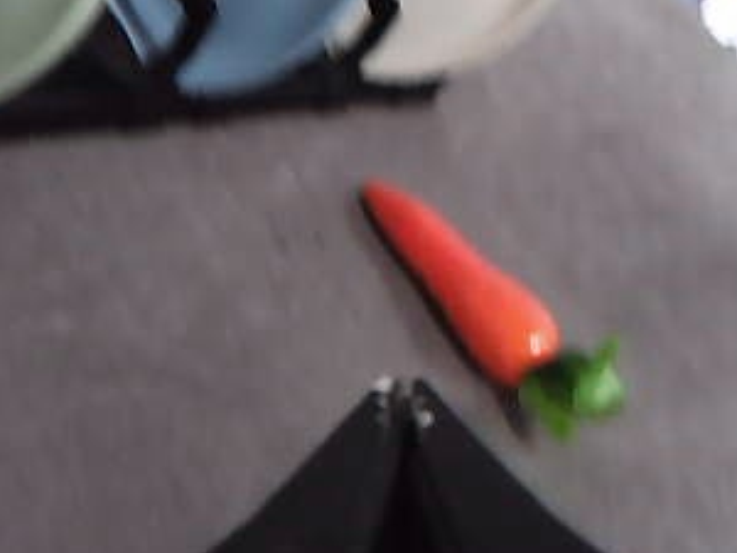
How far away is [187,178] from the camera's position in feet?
1.838

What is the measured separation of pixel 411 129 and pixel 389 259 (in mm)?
127

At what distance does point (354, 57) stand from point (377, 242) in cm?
12.0

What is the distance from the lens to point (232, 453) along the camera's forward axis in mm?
459

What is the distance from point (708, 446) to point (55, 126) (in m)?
0.383

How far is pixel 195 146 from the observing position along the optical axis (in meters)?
0.579

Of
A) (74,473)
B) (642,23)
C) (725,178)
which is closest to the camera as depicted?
(74,473)

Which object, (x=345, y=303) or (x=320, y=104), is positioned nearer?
(x=345, y=303)

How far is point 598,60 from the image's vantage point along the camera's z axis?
891mm

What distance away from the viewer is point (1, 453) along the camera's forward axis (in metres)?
0.411

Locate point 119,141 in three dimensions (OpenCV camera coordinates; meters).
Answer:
(-0.124, -0.067, 0.555)

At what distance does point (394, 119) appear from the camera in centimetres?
68.8

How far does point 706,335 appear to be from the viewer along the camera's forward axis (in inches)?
27.18

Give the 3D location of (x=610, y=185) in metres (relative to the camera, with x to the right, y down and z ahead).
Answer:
(0.166, -0.063, 0.760)

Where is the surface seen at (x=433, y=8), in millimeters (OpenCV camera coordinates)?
(39, -161, 660)

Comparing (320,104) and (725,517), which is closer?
(725,517)

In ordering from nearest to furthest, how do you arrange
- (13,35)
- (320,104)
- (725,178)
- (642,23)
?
(13,35) → (320,104) → (725,178) → (642,23)

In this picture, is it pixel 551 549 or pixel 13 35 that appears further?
pixel 13 35

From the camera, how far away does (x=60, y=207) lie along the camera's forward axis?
0.506m

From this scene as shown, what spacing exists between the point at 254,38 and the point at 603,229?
0.924ft

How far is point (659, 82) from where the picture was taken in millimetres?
923

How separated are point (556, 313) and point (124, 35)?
281 millimetres

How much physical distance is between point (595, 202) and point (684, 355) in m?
0.124
